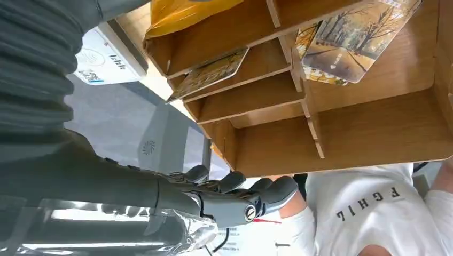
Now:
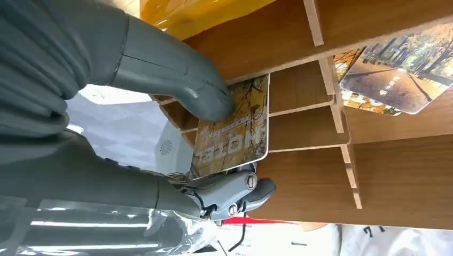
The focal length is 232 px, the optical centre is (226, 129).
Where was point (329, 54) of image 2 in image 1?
[286, 32]
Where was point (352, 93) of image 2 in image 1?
[311, 68]
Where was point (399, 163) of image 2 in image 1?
[350, 123]
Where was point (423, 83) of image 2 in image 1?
[358, 58]
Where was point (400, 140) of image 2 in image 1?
[350, 105]
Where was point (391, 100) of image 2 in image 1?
[339, 73]
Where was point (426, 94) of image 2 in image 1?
[362, 66]
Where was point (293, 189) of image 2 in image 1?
[271, 152]
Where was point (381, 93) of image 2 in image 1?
[331, 67]
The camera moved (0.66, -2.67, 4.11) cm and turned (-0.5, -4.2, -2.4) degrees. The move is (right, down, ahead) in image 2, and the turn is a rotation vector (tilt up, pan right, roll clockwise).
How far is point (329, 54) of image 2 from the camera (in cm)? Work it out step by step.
Match in image 1: (286, 32)
Lens distortion: small
With the camera's turn undone = (286, 32) rotated by (0.5, 4.2, 2.4) degrees = (309, 30)
Disparity in y = 30 - 54 = -24 px
Pixels from centre = 30 - 129 = -99 px
Depth = (focal length * move down - pixels from centre * move ahead) / disparity = (232 * (-2.67) - (-99) * 4.11) / (-24) = (-619.44 - (-406.89)) / (-24) = -212.55 / (-24) = 8.9 cm
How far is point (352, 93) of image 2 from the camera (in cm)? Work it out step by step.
Match in image 1: (311, 68)
Lens distortion: small
With the camera's turn undone = (311, 68) rotated by (0.5, 4.2, 2.4) degrees = (334, 68)
Disparity in y = 68 - 93 = -25 px
Pixels from centre = 68 - 129 = -61 px
Depth = (focal length * move down - pixels from centre * move ahead) / disparity = (232 * (-2.67) - (-61) * 4.11) / (-25) = (-619.44 - (-250.71)) / (-25) = -368.73 / (-25) = 14.7 cm
